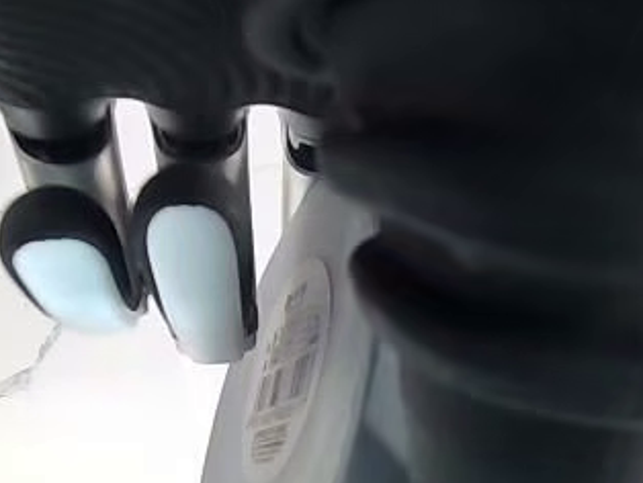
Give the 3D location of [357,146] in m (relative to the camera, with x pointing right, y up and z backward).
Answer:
(0.003, 0.009, -0.061)

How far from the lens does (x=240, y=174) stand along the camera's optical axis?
109 millimetres

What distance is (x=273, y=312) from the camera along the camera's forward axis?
0.424 ft

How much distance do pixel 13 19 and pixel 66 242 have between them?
4.4cm

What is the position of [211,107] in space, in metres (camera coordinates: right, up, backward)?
(-0.013, 0.016, -0.080)

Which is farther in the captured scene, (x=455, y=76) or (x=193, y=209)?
(x=193, y=209)

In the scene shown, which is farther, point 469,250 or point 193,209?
point 193,209

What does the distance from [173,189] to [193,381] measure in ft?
2.057

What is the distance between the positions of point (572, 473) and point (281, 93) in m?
0.054

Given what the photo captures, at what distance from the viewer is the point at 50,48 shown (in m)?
0.073

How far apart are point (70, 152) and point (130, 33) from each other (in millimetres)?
39

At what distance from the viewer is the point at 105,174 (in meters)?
0.110

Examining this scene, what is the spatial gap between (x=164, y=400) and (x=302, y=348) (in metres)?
0.619

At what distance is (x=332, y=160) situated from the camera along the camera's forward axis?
65 millimetres

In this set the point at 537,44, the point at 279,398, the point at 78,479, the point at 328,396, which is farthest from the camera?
the point at 78,479

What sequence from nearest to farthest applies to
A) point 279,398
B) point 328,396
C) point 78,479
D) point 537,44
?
1. point 537,44
2. point 328,396
3. point 279,398
4. point 78,479

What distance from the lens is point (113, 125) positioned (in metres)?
0.107

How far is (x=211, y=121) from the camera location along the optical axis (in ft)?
0.306

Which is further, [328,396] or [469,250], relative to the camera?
[328,396]

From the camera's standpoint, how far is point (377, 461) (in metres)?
0.079

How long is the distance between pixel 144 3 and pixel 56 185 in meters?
0.050

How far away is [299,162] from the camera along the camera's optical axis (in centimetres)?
14.2

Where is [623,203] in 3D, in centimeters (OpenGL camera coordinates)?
(2.6, 0.3, -5.3)
